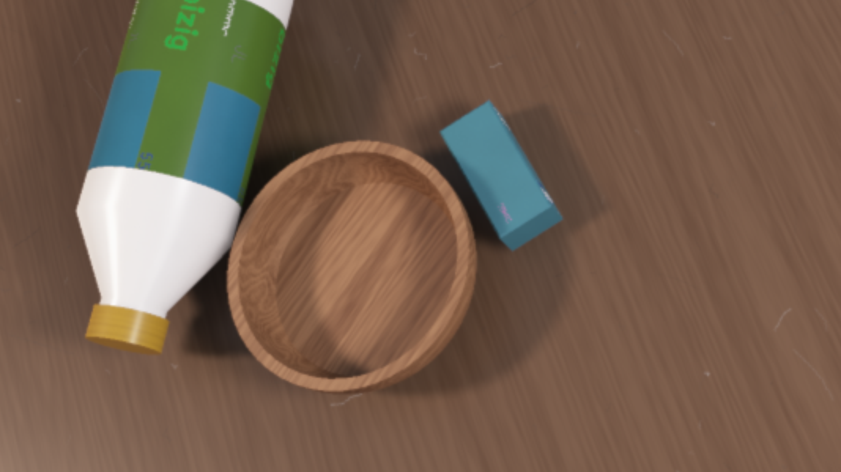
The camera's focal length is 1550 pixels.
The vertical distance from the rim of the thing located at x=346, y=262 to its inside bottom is 24 millimetres.
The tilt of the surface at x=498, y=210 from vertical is 90 degrees.
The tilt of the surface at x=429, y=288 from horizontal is 0 degrees.
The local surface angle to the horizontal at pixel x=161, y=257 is 53 degrees.
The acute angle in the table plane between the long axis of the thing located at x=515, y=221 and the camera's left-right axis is 63 degrees.
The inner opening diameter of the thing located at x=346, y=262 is 91 millimetres.
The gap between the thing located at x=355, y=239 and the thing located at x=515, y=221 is 6 millimetres.
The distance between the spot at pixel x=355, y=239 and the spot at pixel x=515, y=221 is 73 millimetres.
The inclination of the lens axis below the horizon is 64 degrees.
